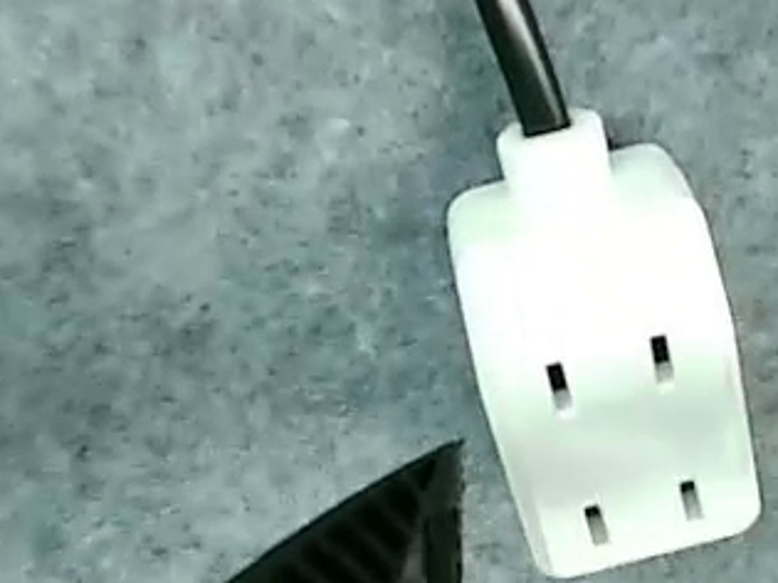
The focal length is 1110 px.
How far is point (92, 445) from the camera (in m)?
0.150
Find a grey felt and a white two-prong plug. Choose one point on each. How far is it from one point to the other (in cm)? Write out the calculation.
Grey felt: pixel (112, 87), depth ≈ 12.4 cm
White two-prong plug: pixel (596, 310), depth ≈ 12.2 cm
Gap in the image plane ≈ 5.9 cm
Depth gap = 12.4 - 12.2 = 0.2 cm
Distance = √(gap in the image plane² + depth gap²) = √(5.9² + 0.2²) = 5.9 cm
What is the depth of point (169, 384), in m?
0.146
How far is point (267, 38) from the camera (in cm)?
12.2
